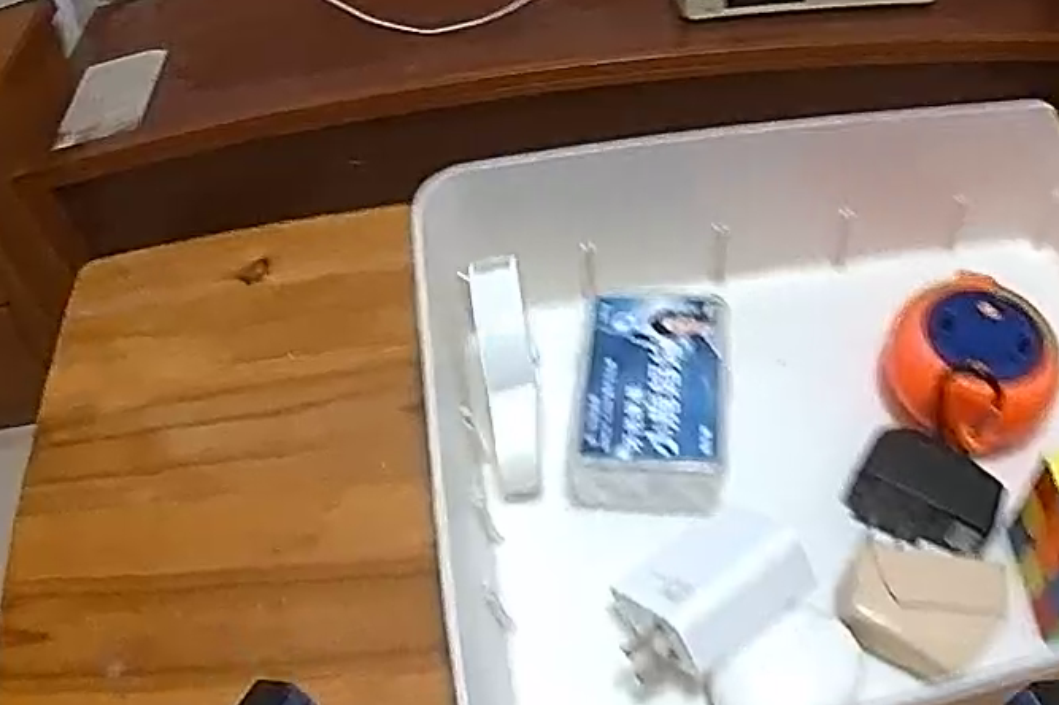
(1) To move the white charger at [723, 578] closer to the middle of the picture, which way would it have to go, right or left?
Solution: Left.
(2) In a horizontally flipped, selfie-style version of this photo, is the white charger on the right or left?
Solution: Left.
